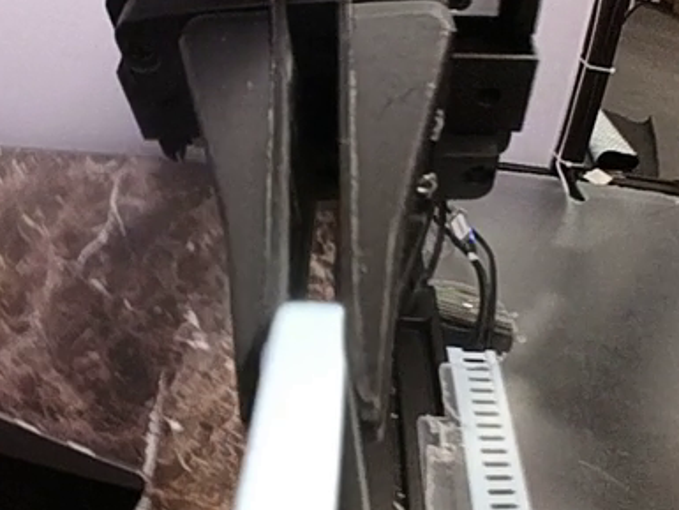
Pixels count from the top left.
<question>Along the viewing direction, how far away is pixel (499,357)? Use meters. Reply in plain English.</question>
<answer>The camera sees pixel (499,357) at a depth of 0.461 m.</answer>
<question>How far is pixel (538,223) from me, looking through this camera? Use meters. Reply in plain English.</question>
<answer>Pixel (538,223) lies at roughly 0.635 m from the camera.</answer>
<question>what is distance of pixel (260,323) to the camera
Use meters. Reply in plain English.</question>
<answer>The depth at pixel (260,323) is 0.099 m.</answer>
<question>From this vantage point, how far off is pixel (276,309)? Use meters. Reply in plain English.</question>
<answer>Measured from the camera, pixel (276,309) is 0.100 m away.</answer>
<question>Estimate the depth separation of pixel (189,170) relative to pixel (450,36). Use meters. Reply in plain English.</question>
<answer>How much farther pixel (189,170) is than pixel (450,36) from the camera: 0.537 m.</answer>
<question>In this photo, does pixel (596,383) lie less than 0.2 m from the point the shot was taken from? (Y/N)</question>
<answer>N</answer>
